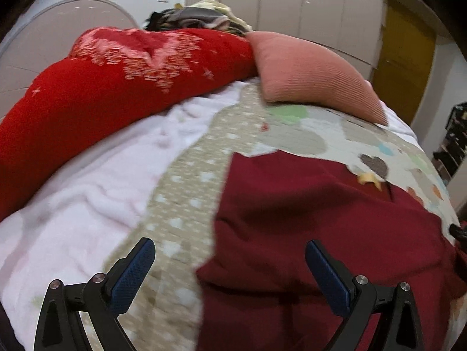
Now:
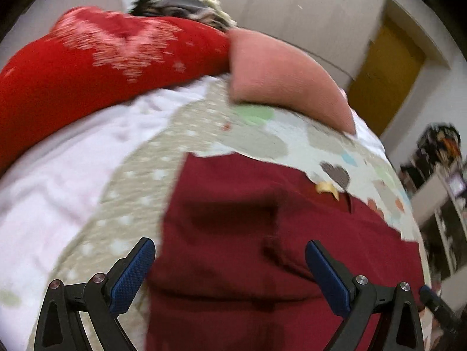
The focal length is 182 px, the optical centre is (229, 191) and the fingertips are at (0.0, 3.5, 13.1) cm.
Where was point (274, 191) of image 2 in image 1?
[320, 185]
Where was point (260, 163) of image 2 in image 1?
[303, 159]
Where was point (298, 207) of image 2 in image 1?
[344, 198]
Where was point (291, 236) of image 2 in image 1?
[339, 227]
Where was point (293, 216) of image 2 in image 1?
[339, 208]
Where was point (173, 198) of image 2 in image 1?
[223, 198]
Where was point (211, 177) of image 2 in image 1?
[258, 176]
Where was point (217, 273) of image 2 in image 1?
[271, 267]
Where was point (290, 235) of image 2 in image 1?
[338, 226]
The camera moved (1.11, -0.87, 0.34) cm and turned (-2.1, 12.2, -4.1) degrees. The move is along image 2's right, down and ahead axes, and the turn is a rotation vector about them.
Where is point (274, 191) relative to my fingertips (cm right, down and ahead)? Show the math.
Same point in image 1: (320, 185)
Lens distortion: small
With the camera's turn undone = (320, 185) rotated by (2.1, -12.2, 4.1) degrees = (276, 184)
Parallax in y = 184 - 191 = -7 px, too small to triangulate
Depth ≈ 18.0 cm
Right of the camera = (x - centre x) × depth / focal length = (274 - 229) × 18.0 / 182 = 4.5 cm
Down from the camera = (y - centre y) × depth / focal length = (191 - 191) × 18.0 / 182 = 0.0 cm
From the fingertips = (right, down, depth) - fingertips = (4.5, 0.0, 18.0) - (0.0, 3.5, 13.1) = (4.5, -3.5, 4.9) cm
Would closing now pinch that exact spot? no
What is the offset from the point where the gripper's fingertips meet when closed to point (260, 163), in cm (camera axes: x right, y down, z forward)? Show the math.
Same point in image 1: (303, 159)
Lens distortion: small
With the camera's turn undone = (303, 159) rotated by (2.1, -12.2, 4.1) degrees = (263, 158)
Parallax in y = 158 - 163 = -5 px, too small to triangulate
Depth ≈ 24.4 cm
Right of the camera ≈ 4.2 cm
Down from the camera ≈ -3.9 cm
From the fingertips = (right, down, depth) - fingertips = (4.2, -3.9, 24.4) - (0.0, 3.5, 13.1) = (4.2, -7.4, 11.3) cm
Would closing now pinch that exact spot? no
